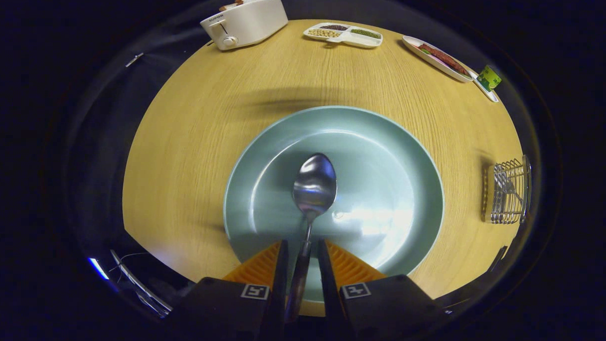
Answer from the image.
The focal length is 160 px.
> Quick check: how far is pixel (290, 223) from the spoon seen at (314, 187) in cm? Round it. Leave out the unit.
4
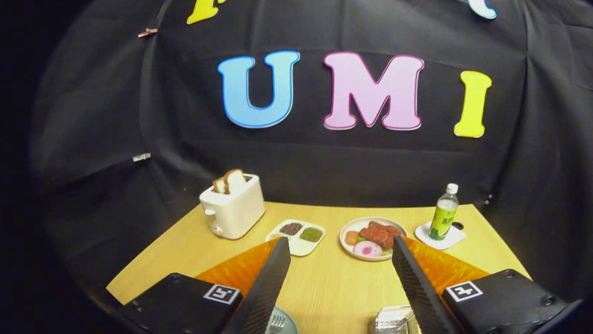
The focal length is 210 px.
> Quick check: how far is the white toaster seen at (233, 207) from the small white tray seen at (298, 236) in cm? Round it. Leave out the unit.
22
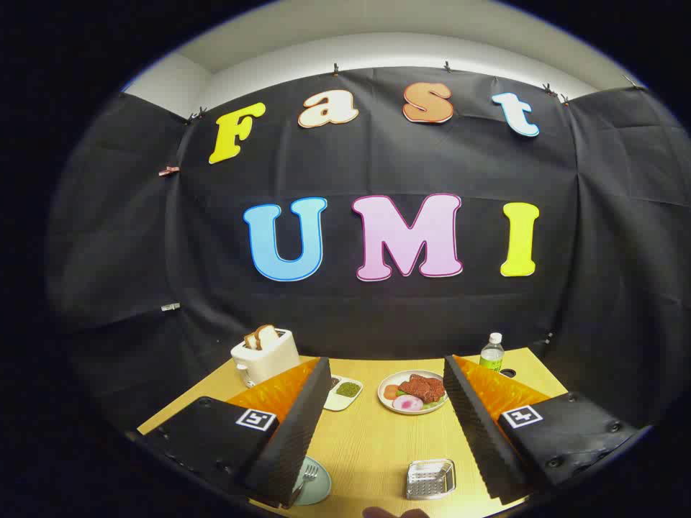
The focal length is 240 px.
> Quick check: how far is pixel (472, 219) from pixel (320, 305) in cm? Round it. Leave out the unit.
65
